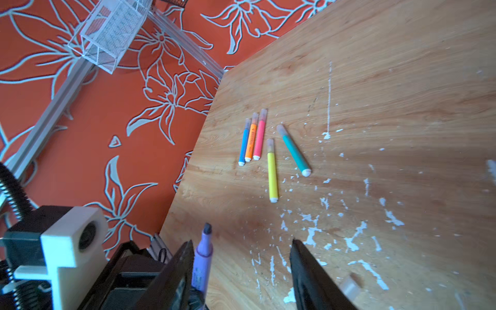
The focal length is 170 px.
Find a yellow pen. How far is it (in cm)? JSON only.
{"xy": [271, 156], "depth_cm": 36.7}
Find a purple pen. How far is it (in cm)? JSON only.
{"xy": [204, 252], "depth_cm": 13.7}
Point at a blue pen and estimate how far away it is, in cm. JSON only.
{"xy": [248, 119], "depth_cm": 49.5}
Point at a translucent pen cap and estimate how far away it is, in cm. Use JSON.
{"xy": [269, 140], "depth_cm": 39.2}
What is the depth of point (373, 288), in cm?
18.8
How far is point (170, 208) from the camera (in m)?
0.664
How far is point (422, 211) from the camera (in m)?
0.185
